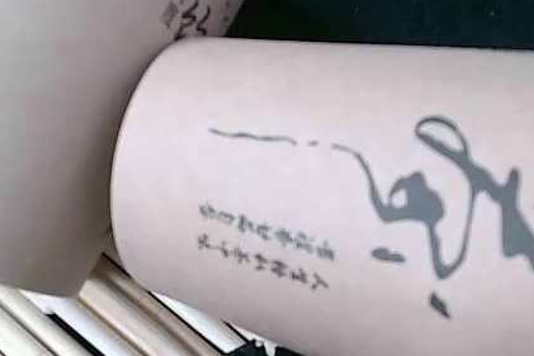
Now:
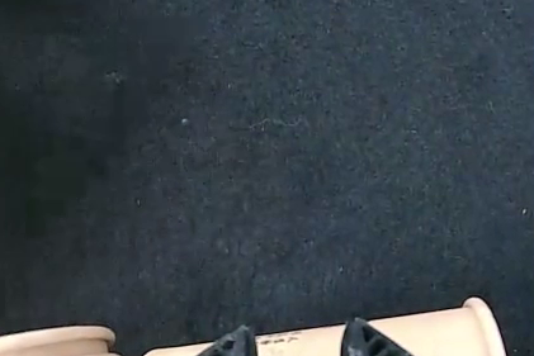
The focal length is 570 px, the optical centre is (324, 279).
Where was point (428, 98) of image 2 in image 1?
out of view
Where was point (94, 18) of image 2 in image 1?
out of view
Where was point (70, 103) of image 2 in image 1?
out of view
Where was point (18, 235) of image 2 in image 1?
out of view
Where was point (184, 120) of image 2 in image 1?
out of view
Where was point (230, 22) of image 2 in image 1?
out of view
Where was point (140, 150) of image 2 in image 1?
out of view
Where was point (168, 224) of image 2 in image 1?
out of view
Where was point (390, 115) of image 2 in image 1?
out of view
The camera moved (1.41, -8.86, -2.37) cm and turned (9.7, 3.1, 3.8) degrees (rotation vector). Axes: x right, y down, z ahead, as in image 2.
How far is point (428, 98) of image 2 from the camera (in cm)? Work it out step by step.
In image 1: out of view, so can't triangulate
Depth by eye ≈ 22.8 cm
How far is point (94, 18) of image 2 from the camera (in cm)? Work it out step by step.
In image 1: out of view, so can't triangulate
Depth by eye ≈ 24.7 cm
